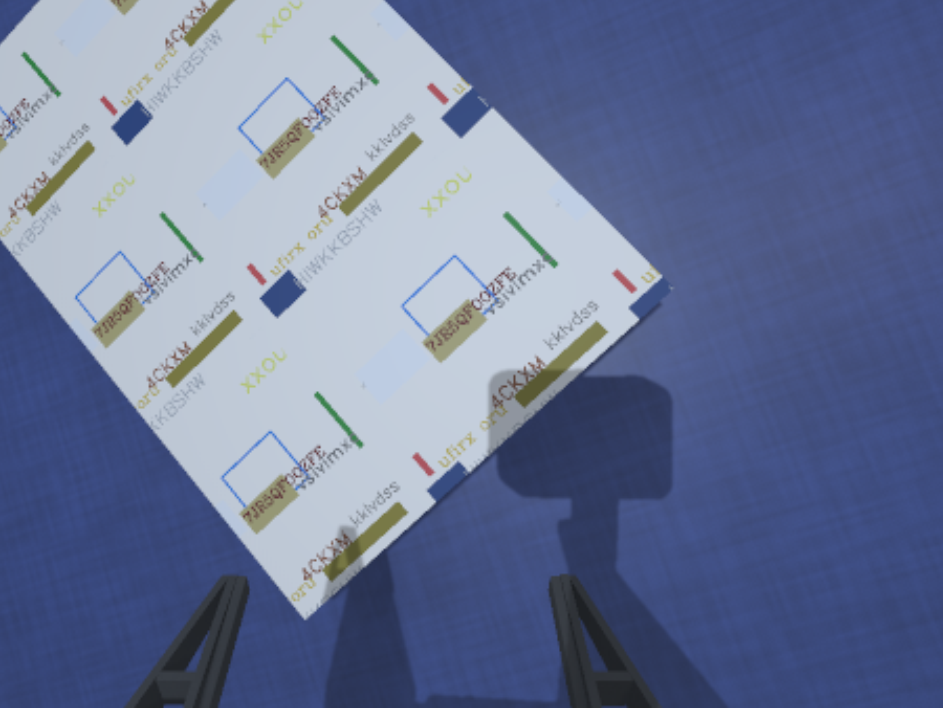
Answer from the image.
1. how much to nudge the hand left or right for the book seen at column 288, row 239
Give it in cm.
4.1cm left
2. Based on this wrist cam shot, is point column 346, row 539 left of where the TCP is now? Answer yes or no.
yes
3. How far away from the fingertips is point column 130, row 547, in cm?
about 17.1cm
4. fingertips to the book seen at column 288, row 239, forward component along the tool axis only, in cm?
about 11.5cm
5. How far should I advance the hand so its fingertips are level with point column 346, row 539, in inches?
about 2.2in
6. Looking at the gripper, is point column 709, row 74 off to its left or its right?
right
